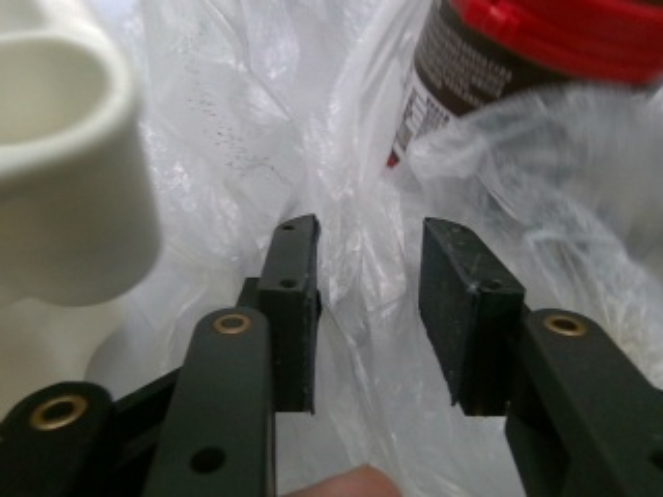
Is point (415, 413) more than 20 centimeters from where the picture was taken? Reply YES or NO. NO
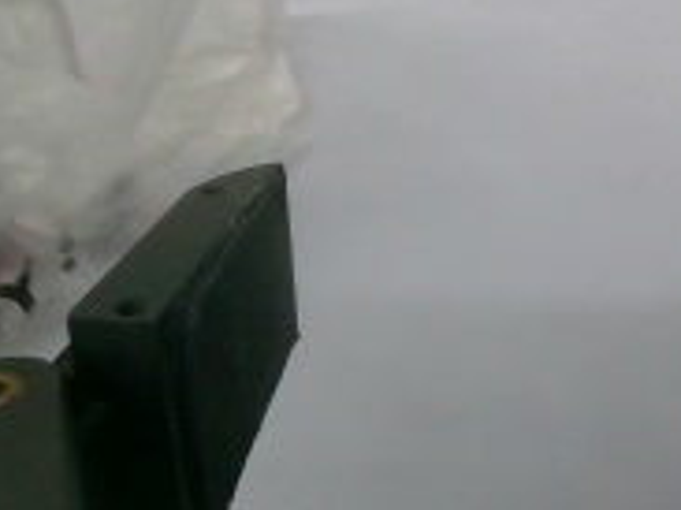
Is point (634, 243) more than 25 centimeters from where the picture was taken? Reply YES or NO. NO
